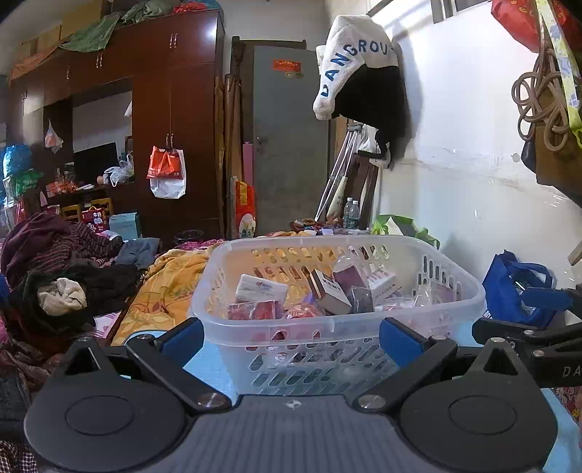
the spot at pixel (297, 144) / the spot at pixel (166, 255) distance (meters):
1.82
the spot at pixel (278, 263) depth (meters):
0.36
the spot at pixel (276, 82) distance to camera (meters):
2.18
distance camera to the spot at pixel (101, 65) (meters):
1.54
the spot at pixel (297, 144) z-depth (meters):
2.47
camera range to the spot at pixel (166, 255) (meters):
1.15
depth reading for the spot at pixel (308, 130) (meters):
2.43
